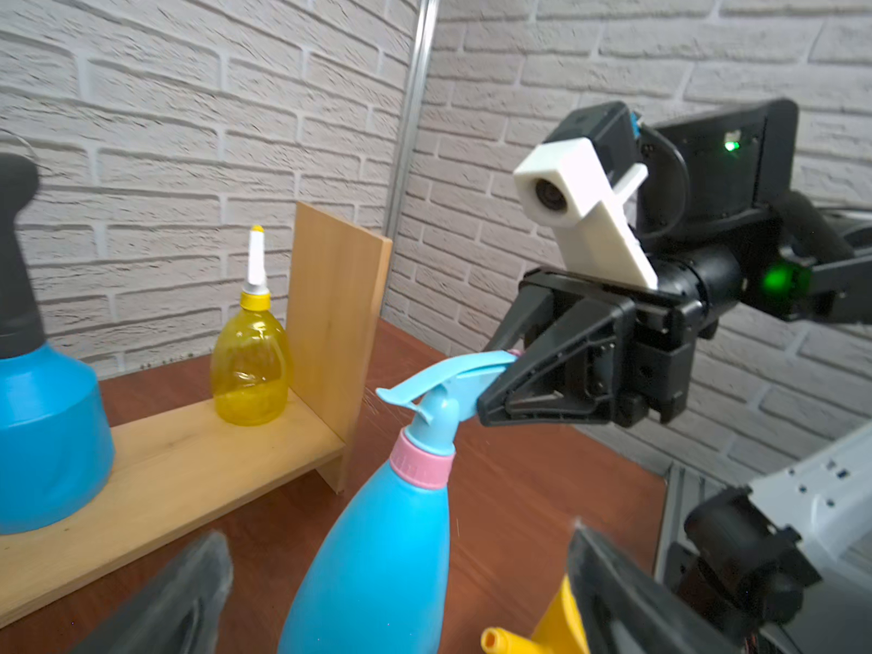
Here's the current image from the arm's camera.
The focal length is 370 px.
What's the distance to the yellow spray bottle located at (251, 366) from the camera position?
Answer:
Roughly 39.2 centimetres from the viewpoint.
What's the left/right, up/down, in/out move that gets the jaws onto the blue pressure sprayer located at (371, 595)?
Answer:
1.4 centimetres left, 8.8 centimetres down and 3.9 centimetres forward in the gripper frame.
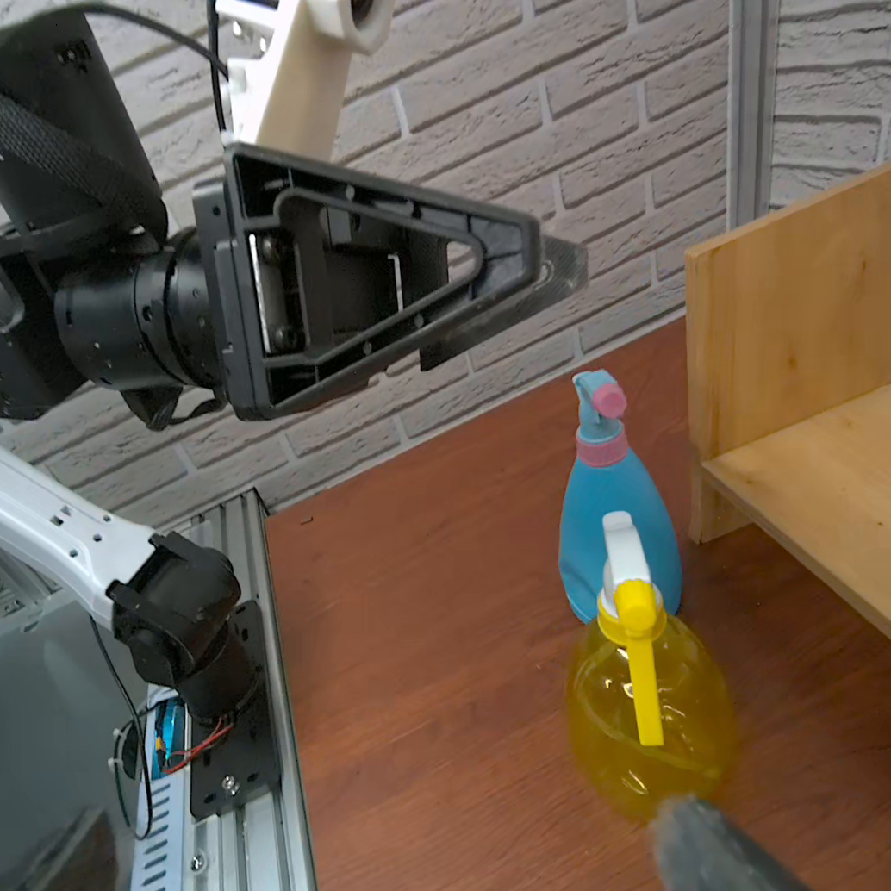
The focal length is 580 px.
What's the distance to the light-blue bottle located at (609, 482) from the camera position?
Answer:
Roughly 37.5 centimetres from the viewpoint.
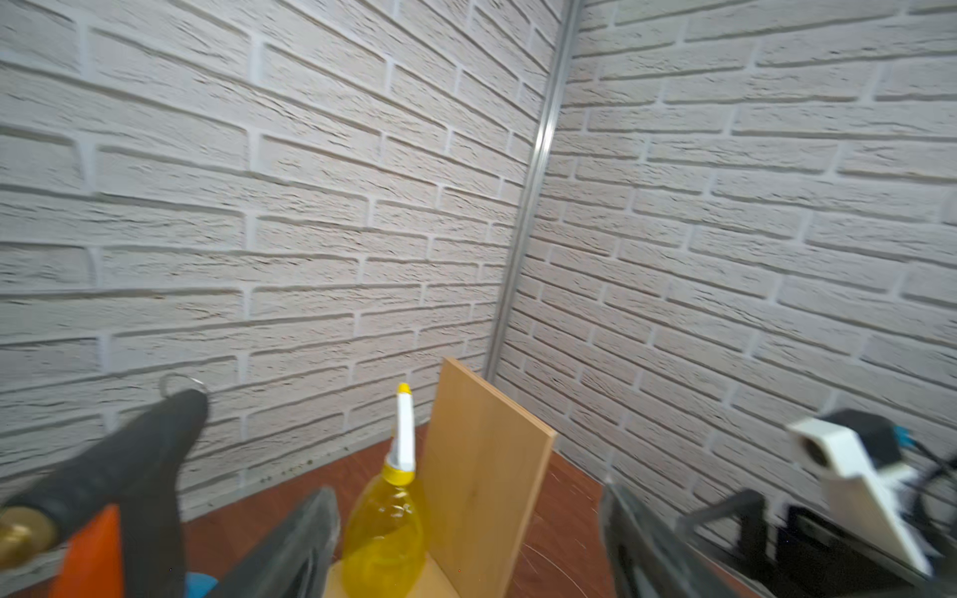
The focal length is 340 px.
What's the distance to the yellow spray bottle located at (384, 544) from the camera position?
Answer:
Roughly 33.0 centimetres from the viewpoint.
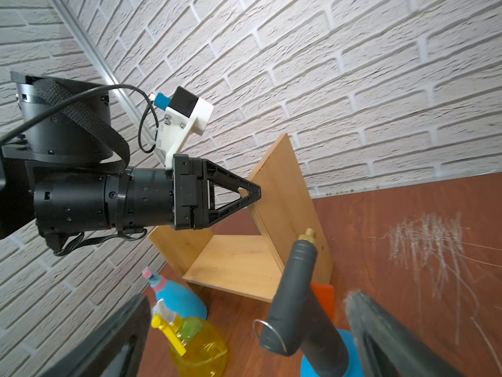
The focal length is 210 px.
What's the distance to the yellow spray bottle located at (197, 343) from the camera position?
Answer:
Roughly 38.1 centimetres from the viewpoint.
